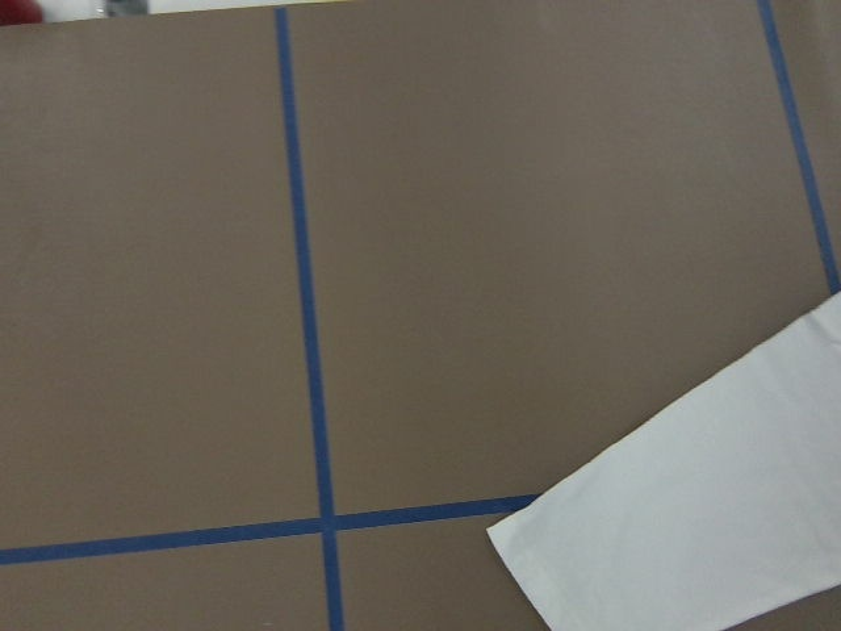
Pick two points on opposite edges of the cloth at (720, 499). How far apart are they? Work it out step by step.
True size ≈ 15.6 cm
Edge pixels: (661, 411), (788, 601)
Size in the image = √((788 − 661)² + (601 − 411)²) = 229 px
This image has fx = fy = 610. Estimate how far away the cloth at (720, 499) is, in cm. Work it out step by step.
Distance from the camera = focal length × true size ÷ size in the image = 610 × 15.6 ÷ 229 = 41.6 cm
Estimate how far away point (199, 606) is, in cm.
41.0
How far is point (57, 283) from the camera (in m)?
0.445
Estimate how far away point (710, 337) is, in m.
0.461
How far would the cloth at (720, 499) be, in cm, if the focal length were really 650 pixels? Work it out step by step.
Distance from the camera = focal length × true size ÷ size in the image = 650 × 15.6 ÷ 229 = 44.3 cm
